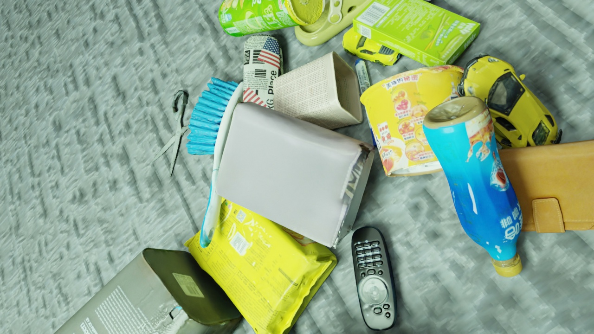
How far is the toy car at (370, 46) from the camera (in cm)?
65.5
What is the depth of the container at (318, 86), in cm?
64.9
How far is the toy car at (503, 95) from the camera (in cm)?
48.9
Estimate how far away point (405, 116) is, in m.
0.485
